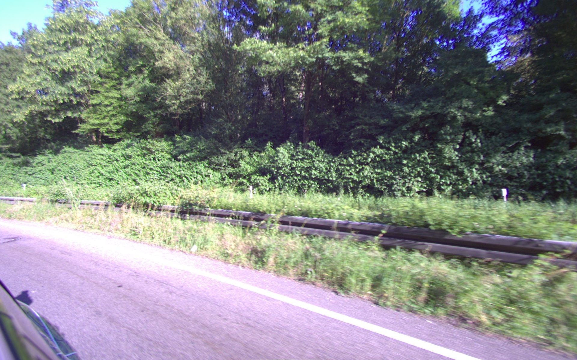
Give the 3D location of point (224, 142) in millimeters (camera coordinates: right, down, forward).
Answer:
(-5092, -3084, 25626)

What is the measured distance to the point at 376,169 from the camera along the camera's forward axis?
15.7 metres

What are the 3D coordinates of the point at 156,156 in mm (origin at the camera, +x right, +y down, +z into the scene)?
(-12016, -2050, 28140)

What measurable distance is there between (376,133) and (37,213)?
15489 mm

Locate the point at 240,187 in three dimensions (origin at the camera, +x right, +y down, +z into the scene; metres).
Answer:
(-3.31, 0.62, 22.88)

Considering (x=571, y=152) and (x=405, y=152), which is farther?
(x=405, y=152)

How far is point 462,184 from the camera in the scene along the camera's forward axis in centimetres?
1303

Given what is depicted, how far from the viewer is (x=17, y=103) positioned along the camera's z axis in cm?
3633

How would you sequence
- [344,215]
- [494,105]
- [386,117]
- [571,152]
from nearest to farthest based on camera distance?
[344,215]
[571,152]
[494,105]
[386,117]

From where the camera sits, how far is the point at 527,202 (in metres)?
11.6

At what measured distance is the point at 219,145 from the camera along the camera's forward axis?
24.0 metres

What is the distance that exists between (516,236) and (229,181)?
2079 cm

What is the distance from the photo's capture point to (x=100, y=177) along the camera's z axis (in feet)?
98.7

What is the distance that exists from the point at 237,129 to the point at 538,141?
18.2 meters

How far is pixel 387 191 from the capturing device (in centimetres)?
1490

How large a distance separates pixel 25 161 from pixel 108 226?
1594 inches

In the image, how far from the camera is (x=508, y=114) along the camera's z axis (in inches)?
552

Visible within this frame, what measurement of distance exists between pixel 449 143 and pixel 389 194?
352 centimetres

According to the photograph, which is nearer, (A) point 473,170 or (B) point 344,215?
(B) point 344,215

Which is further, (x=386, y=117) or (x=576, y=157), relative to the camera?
(x=386, y=117)

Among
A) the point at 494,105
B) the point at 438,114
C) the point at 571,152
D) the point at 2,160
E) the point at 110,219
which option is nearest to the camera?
the point at 110,219

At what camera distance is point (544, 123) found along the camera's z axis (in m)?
12.1

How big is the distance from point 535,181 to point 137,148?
34009mm
